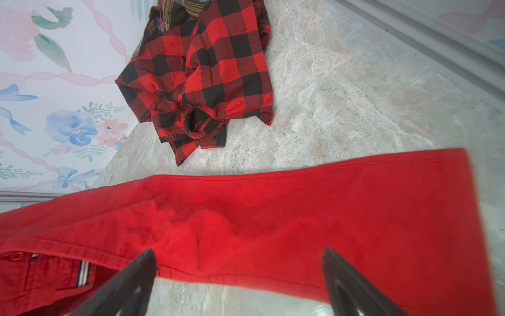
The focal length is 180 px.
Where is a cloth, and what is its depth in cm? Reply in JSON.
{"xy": [195, 81], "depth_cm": 32.3}
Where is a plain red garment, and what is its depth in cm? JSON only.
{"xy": [244, 231], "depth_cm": 30.1}
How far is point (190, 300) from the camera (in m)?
0.37
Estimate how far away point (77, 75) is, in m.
0.51
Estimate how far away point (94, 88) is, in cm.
55.1
